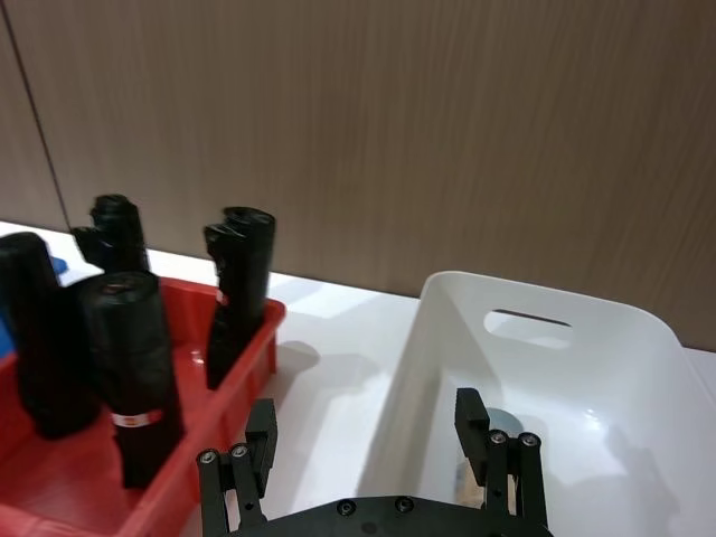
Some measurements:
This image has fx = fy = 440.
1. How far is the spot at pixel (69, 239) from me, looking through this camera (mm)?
645
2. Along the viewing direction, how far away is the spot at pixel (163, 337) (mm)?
275
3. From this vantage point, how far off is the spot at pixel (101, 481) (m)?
0.322
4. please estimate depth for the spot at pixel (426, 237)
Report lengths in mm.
529
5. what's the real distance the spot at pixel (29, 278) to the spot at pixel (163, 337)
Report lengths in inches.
4.1
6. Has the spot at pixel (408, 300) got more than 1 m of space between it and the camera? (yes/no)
no
